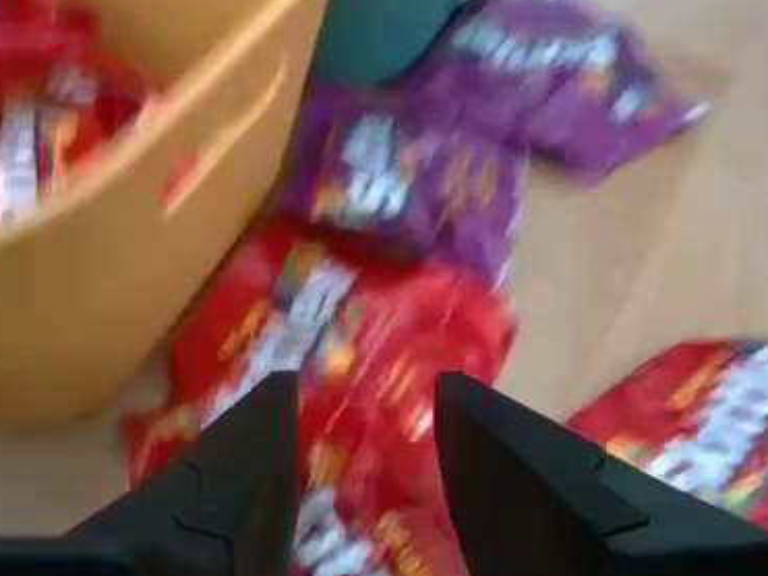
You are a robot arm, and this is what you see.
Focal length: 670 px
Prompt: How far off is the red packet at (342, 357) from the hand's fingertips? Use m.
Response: ~0.046 metres.

